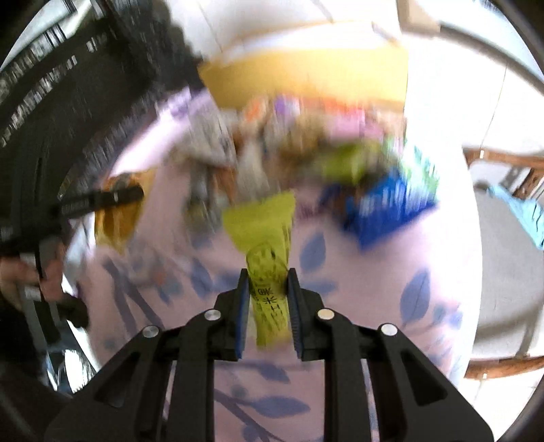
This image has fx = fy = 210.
Operator: Judge whether the long yellow-green cracker stick near (x=267, y=245) lies more than 0.3 m away from the camera.
1) No 2) Yes
Robot: 1)
Operator: What's the distance from my viewpoint to the pink tablecloth near (x=357, y=272)?
1) 0.181 m 2) 0.083 m
Robot: 1)
Operator: Which of the point at (x=317, y=296) and the point at (x=416, y=246) is the camera farther from?
1) the point at (x=416, y=246) 2) the point at (x=317, y=296)
Robot: 1)
Operator: depth of the point at (x=116, y=311)
1) 0.495 m 2) 0.239 m
Robot: 2)
Operator: In this image, is the blue bag near (x=388, y=204) over 0.25 m away from the camera?
1) No 2) Yes
Robot: 1)
Operator: How far from the long yellow-green cracker stick near (x=267, y=245) is the pink tablecloth near (x=357, y=272)?
1) 0.109 m 2) 0.065 m
Robot: 1)
